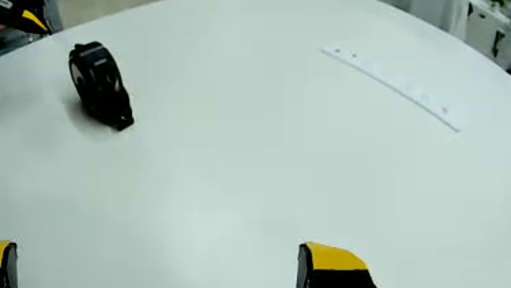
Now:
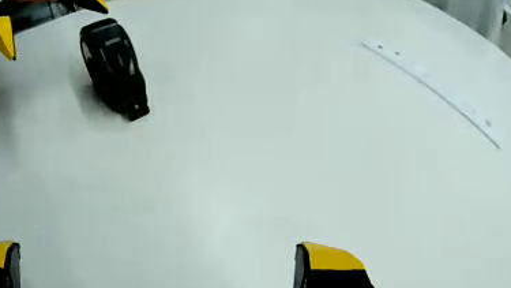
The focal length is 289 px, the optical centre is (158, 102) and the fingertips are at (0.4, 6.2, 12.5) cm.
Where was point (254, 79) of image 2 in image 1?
[226, 89]
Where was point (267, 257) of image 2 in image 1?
[259, 260]
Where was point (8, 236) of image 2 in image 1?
[7, 237]
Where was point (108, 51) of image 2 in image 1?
[97, 71]
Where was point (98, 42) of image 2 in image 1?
[88, 64]
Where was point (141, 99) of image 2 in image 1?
[127, 111]
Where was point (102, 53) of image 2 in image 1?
[92, 74]
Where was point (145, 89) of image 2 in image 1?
[129, 102]
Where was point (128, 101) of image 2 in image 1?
[115, 114]
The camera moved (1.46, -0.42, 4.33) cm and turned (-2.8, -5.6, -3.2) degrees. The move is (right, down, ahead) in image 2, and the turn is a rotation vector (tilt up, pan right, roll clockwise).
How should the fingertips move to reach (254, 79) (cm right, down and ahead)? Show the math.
In image 1: (226, 89)
Lens distortion: small
With the camera's turn undone = (226, 89) rotated by (2.8, 5.6, 3.2) degrees = (258, 79)
Disparity in x = 258 - 254 = 4 px, too small to triangulate
Estimated depth ≈ 33.2 cm
Right of the camera ≈ 11.5 cm
Down from the camera ≈ -2.7 cm
Offset = (right, down, depth) - fingertips = (11.5, -2.7, 33.2) - (0.4, 6.2, 12.5) = (11.1, -8.9, 20.7) cm
Between the fingers? no
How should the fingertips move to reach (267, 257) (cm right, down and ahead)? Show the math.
In image 1: (259, 260)
Lens distortion: too large to triangulate
Estimated depth ≈ 16.7 cm
Right of the camera ≈ 7.5 cm
Down from the camera ≈ 10.6 cm
Offset = (right, down, depth) - fingertips = (7.5, 10.6, 16.7) - (0.4, 6.2, 12.5) = (7.1, 4.4, 4.2) cm
Between the fingers? no
